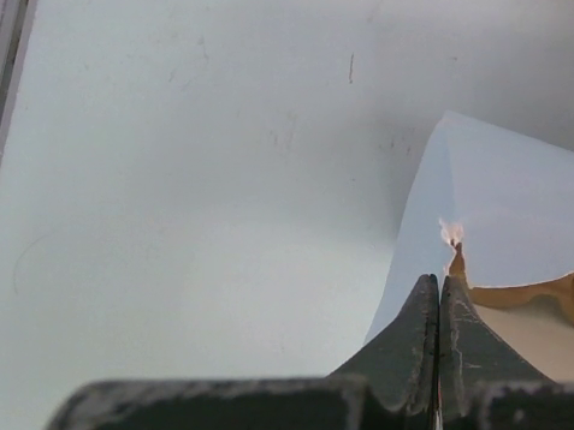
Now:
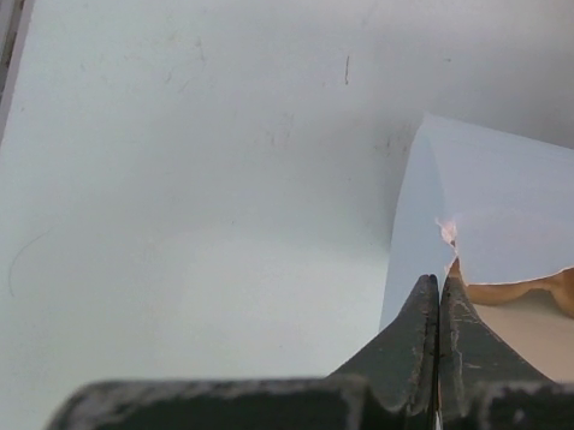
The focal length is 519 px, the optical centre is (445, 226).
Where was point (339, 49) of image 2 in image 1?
[344, 47]
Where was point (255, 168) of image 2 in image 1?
[258, 168]
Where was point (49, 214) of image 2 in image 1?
[53, 213]
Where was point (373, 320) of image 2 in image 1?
[376, 322]
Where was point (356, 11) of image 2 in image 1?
[361, 8]
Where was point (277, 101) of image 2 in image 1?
[280, 100]
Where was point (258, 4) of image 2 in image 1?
[262, 1]
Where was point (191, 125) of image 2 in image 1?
[194, 124]
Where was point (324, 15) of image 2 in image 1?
[328, 12]
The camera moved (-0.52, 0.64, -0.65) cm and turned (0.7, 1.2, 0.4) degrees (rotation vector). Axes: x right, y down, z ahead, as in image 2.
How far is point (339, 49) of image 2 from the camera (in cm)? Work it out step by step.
Match in image 1: (344, 47)
Lens distortion: small
Without the rotation = (344, 47) rotated by (-0.7, -1.2, -0.4) degrees = (332, 54)
Shift in x = 332 − 339 = -7 px, too small to triangulate
Depth by eye ≈ 42.5 cm
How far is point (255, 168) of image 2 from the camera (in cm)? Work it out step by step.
Match in image 1: (258, 168)
Lens distortion: small
Without the rotation = (258, 168) rotated by (-0.7, -1.2, -0.4) degrees = (245, 175)
Shift in x = 245 − 255 = -10 px
Pixels from centre = 245 − 445 = -200 px
Depth = (focal length × move right − pixels from centre × move ahead) / shift = (519 × (-0.52) − (-200) × (-0.65)) / (-10) = (-269.88 − 130) / (-10) = -399.88 / (-10) = 40.0 cm
